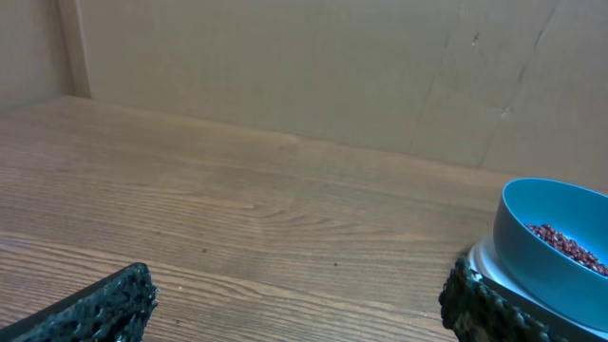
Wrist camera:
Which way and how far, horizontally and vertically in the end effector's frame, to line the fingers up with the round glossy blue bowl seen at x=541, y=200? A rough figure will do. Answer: Shift 27 centimeters right and 11 centimeters down.
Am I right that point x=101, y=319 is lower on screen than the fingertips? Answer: Yes.
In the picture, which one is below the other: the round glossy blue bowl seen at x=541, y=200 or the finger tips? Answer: In the picture, the finger tips are below the round glossy blue bowl seen at x=541, y=200.
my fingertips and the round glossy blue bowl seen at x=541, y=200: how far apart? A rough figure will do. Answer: The gap is 38 centimeters.
